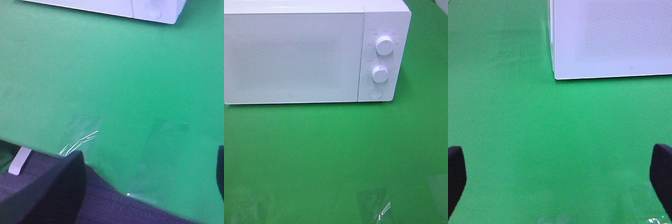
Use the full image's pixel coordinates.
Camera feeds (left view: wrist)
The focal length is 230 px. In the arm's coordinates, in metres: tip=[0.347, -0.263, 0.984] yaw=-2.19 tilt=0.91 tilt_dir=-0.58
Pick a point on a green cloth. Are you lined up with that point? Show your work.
Green cloth: pixel (193, 70)
Spot straight below the gripper: (150, 216)
Gap right in the picture: about 0.082 m
Gap up in the picture: about 0.239 m
Picture right, in the arm's axes = (cos(yaw), sin(yaw)) = (cos(-2.19), sin(-2.19)) = (-0.580, -0.814)
Picture up, in the arm's axes = (-sin(yaw), cos(yaw)) = (0.814, -0.580)
Move = gap right * picture right + gap up * picture up = 0.082 * (-0.580, -0.814) + 0.239 * (0.814, -0.580) = (0.147, -0.205) m
Goal = tip + move = (0.347, -0.263) + (0.147, -0.205) = (0.494, -0.468) m
Distance to move = sqrt(0.147^2 + (-0.205)^2) = 0.252 m
Lined up (within 0.02 m)? 0.252 >= 0.02, so no
